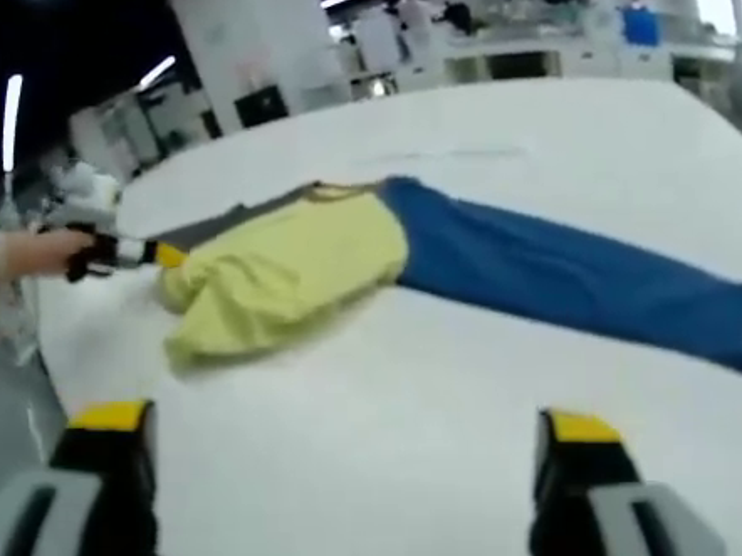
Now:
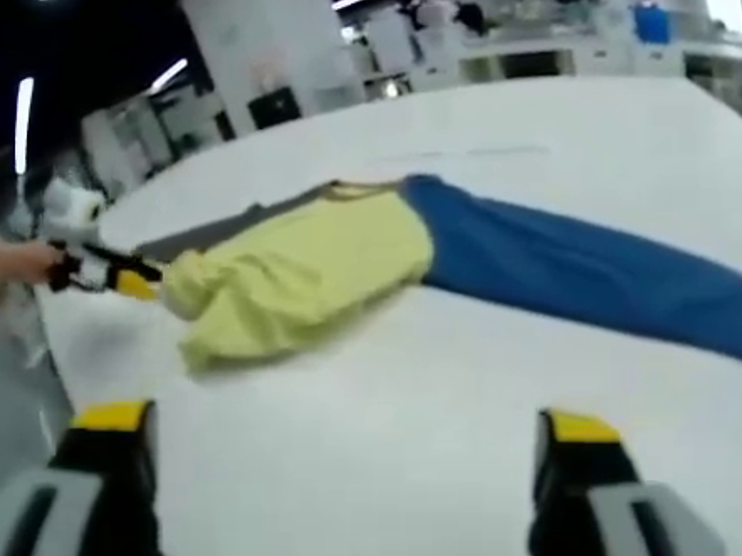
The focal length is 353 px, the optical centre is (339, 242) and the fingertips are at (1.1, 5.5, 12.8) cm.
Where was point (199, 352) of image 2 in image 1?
[183, 349]
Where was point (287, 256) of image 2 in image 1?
[268, 257]
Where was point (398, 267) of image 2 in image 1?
[374, 268]
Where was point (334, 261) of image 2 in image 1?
[313, 261]
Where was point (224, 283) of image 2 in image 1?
[207, 282]
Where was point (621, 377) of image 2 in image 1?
[594, 378]
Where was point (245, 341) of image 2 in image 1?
[226, 339]
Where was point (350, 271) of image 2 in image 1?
[327, 271]
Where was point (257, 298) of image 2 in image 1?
[238, 297]
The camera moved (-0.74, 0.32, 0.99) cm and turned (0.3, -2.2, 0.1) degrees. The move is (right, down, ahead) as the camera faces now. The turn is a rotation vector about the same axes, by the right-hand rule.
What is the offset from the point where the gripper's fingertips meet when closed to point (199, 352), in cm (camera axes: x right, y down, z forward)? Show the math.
Match in image 1: (183, 349)
Lens distortion: too large to triangulate
Depth by eye: about 27.4 cm
Right of the camera: about -12.0 cm
Down from the camera: about 9.3 cm
From the fingertips = (right, down, depth) - fingertips = (-12.0, 9.3, 27.4) - (1.1, 5.5, 12.8) = (-13.1, 3.8, 14.6) cm
Between the fingers? no
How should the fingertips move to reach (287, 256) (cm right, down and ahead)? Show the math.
Match in image 1: (268, 257)
Lens distortion: small
With the camera's turn undone = (268, 257) rotated by (-0.3, 2.2, -0.1) degrees = (282, 259)
Shift in x = 282 - 287 = -5 px, too small to triangulate
Depth by eye: about 37.4 cm
Right of the camera = (x - centre x) * depth / focal length = (287 - 339) * 37.4 / 353 = -5.5 cm
Down from the camera = (y - centre y) * depth / focal length = (256 - 242) * 37.4 / 353 = 1.5 cm
From the fingertips = (right, down, depth) - fingertips = (-5.5, 1.5, 37.4) - (1.1, 5.5, 12.8) = (-6.6, -4.0, 24.6) cm
Between the fingers? no
